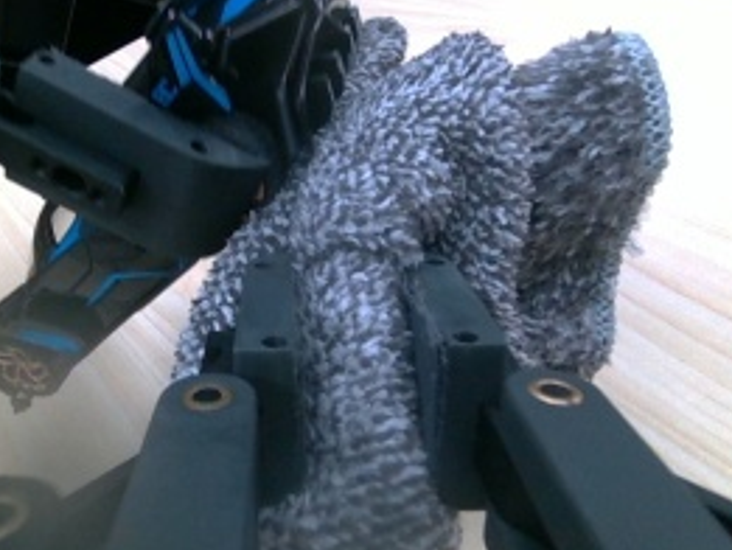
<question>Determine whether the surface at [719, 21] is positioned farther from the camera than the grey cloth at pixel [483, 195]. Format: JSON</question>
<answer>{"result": true}</answer>
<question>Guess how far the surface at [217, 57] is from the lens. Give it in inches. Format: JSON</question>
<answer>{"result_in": 3.6}</answer>
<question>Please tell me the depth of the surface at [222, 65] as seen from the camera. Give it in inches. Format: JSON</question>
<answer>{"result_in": 3.7}</answer>
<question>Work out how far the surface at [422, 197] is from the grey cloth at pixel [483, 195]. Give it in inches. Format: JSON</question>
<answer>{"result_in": 0.4}</answer>
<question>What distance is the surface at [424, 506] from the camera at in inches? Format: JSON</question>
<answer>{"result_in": 3.0}</answer>
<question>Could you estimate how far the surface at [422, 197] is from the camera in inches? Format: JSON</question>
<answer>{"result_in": 3.7}</answer>
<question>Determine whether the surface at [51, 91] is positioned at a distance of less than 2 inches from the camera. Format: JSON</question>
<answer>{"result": false}</answer>
